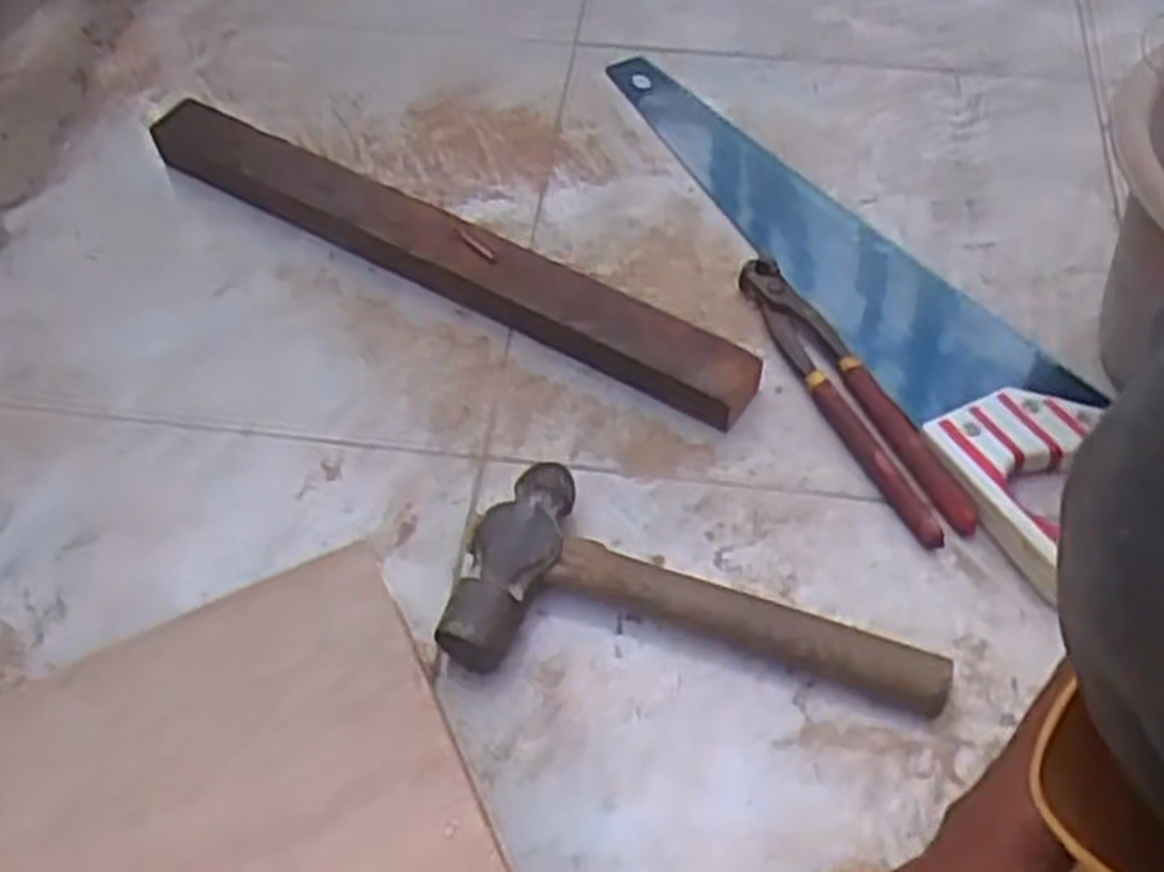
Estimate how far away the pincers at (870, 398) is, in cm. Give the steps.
Edges: (748, 262), (962, 536)
Actual span ≈ 21.1 cm
Span in pixels = sqrt((962 - 748)^2 + (536 - 262)^2) = 348 px
Focal length ≈ 1110 px
Distance = focal length * actual span / span in pixels = 1110 * 21.1 / 348 = 67.3 cm
